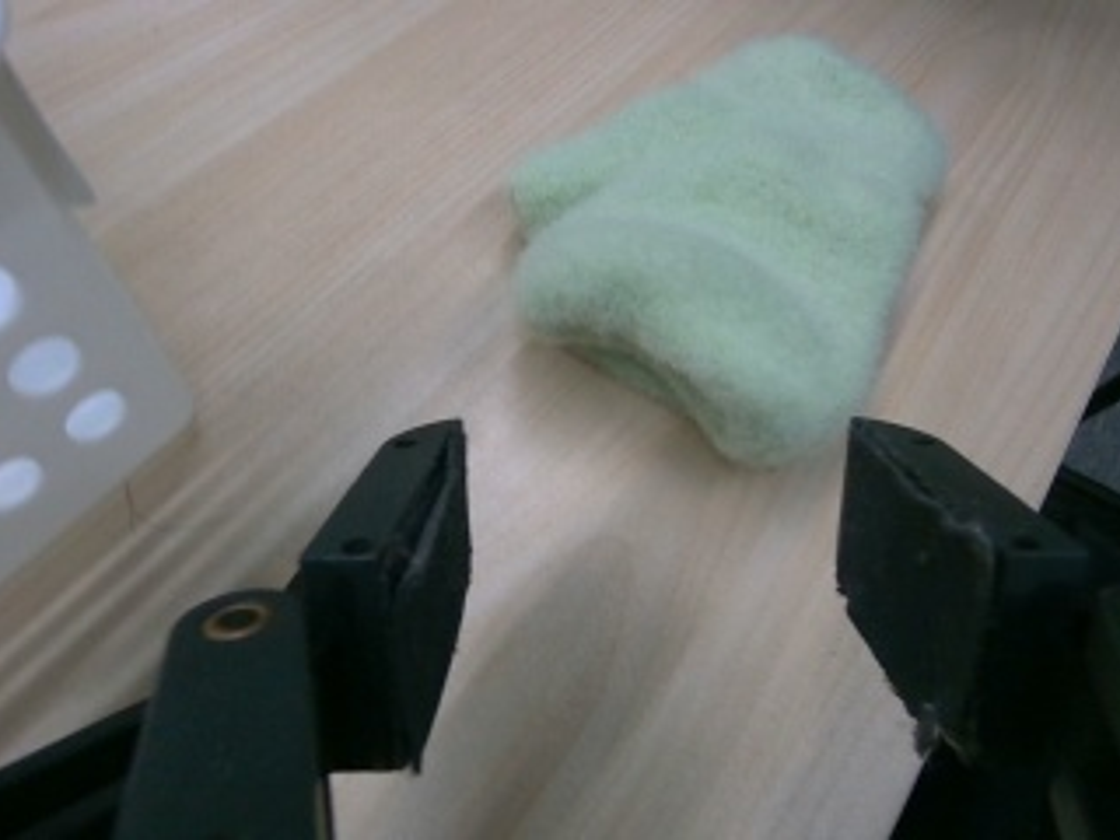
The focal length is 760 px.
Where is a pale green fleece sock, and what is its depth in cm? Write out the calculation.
Pixel: (726, 215)
Edge pixels: (594, 130), (887, 320)
Size in pixels = sqrt((887 - 594)^2 + (320 - 130)^2) = 349 px
True size ≈ 7.5 cm
Depth = focal length * true size / size in pixels = 760 * 7.5 / 349 = 16.3 cm
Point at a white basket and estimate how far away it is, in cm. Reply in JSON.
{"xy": [22, 400], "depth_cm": 10.4}
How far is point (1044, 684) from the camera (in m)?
0.07
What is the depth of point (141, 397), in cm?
12.4
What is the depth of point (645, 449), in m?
0.15
